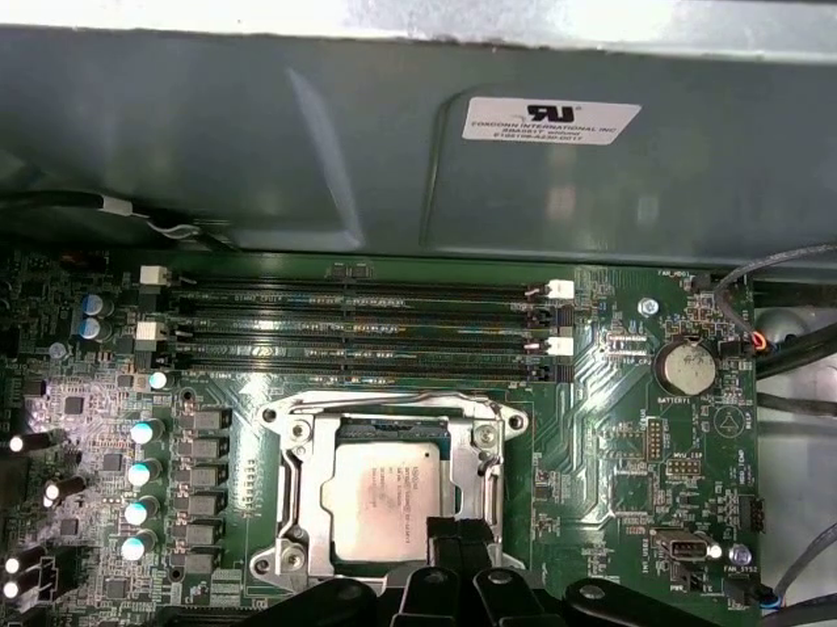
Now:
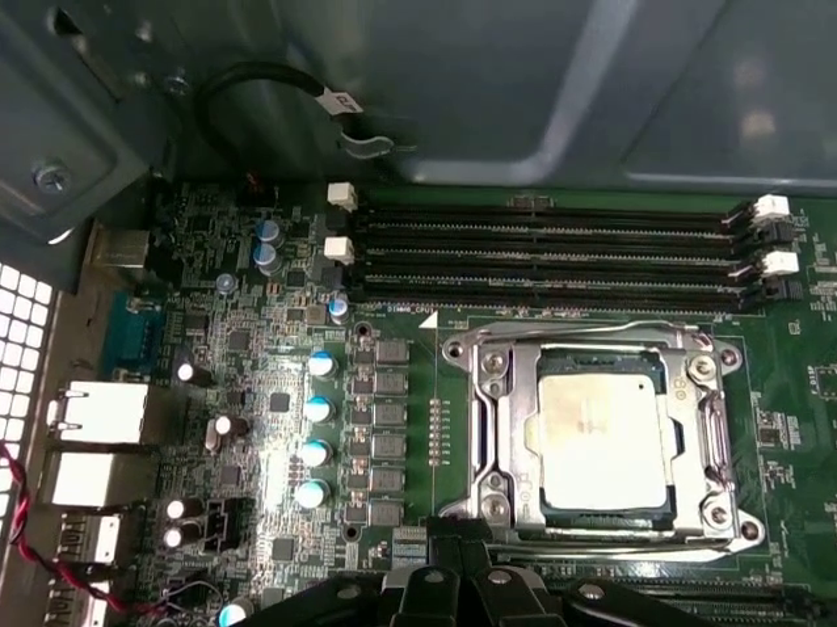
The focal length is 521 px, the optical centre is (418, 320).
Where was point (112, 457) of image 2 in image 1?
out of view
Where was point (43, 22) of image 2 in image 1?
out of view
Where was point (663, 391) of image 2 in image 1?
[447, 458]
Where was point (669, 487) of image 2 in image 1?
hidden
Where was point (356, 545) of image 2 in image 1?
[179, 584]
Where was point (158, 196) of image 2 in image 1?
out of view
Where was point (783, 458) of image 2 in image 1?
[553, 511]
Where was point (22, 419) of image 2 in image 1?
out of view
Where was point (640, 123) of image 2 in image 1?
[421, 225]
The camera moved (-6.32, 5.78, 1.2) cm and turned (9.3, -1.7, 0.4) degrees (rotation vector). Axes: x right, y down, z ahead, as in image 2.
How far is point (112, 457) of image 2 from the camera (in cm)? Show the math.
Match in image 1: out of view, so can't triangulate
Estimated depth: about 14.3 cm
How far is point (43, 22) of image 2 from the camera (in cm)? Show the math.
Match in image 1: out of view, so can't triangulate
Estimated depth: about 10.3 cm
